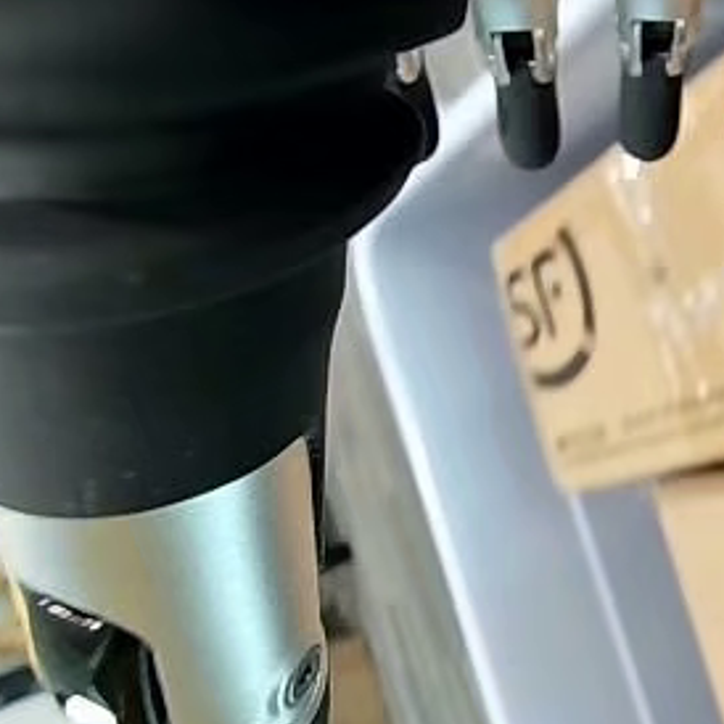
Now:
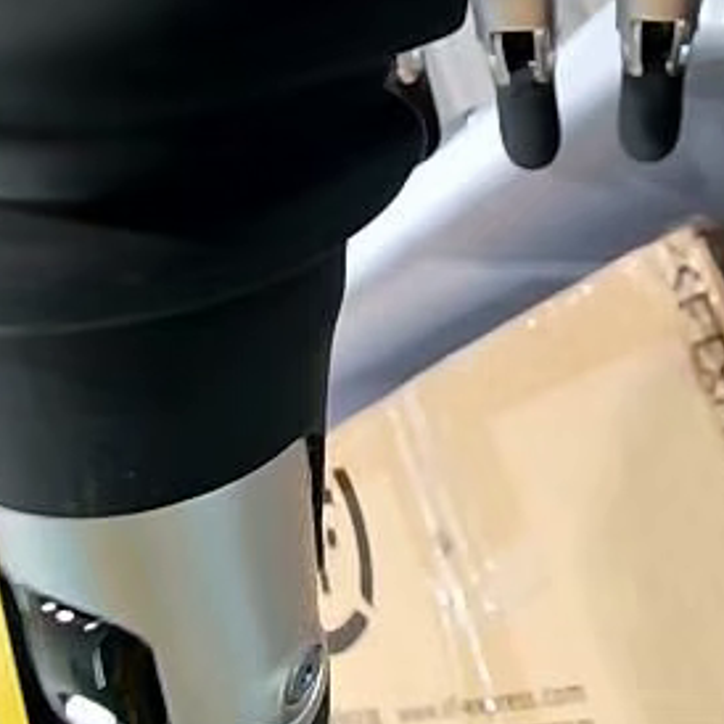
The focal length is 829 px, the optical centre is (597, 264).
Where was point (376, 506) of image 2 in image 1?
[595, 253]
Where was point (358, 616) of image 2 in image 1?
[580, 352]
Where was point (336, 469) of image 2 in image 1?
[559, 230]
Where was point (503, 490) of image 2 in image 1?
[711, 216]
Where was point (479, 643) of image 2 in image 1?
[692, 350]
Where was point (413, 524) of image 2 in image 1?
[629, 262]
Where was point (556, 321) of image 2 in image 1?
out of view
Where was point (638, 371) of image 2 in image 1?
out of view
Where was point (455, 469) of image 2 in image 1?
[666, 206]
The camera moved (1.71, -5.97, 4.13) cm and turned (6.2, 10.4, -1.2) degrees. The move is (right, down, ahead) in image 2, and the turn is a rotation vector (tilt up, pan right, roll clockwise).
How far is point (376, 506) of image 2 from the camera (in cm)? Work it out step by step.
Match in image 1: (595, 253)
Lens distortion: small
Without the rotation = (595, 253) rotated by (-6.2, -10.4, 1.2) degrees = (442, 342)
Parallax in y = 342 - 506 = -164 px
Pixels from centre = 342 - 264 = 78 px
Depth = (focal length * move down - pixels from centre * move ahead) / parallax = (829 * (-5.97) - 78 * 4.13) / (-164) = (-4949.13 - 322.14) / (-164) = -5271.27 / (-164) = 32.1 cm
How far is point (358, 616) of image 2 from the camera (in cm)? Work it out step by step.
Match in image 1: (580, 352)
Lens distortion: small
Without the rotation = (580, 352) rotated by (-6.2, -10.4, 1.2) degrees = (422, 445)
Parallax in y = 445 - 616 = -171 px
Pixels from centre = 445 - 264 = 181 px
Depth = (focal length * move down - pixels from centre * move ahead) / parallax = (829 * (-5.97) - 181 * 4.13) / (-171) = (-4949.13 - 747.53) / (-171) = -5696.66 / (-171) = 33.3 cm
